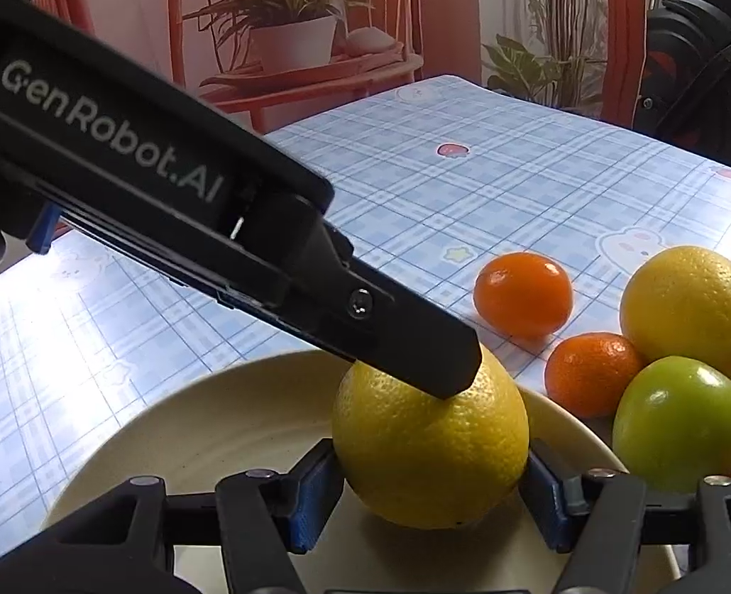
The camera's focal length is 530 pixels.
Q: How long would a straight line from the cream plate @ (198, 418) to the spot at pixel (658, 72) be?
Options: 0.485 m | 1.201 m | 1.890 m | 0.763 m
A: 1.201 m
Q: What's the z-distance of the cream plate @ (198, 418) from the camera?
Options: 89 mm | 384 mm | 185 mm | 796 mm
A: 185 mm
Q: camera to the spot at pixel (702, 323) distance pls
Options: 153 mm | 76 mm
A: 153 mm
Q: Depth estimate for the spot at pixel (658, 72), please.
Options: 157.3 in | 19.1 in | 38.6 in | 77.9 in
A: 38.6 in
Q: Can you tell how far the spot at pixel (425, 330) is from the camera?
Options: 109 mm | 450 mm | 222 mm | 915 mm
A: 109 mm
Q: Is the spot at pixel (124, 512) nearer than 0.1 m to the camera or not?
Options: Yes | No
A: Yes
